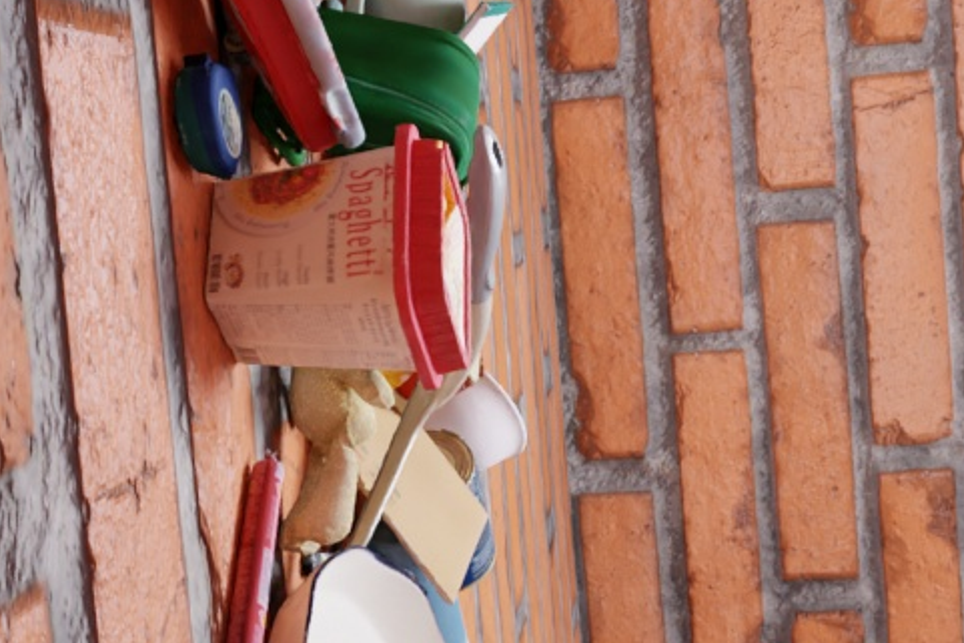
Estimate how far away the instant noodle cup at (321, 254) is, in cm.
95.6
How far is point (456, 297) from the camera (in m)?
1.290
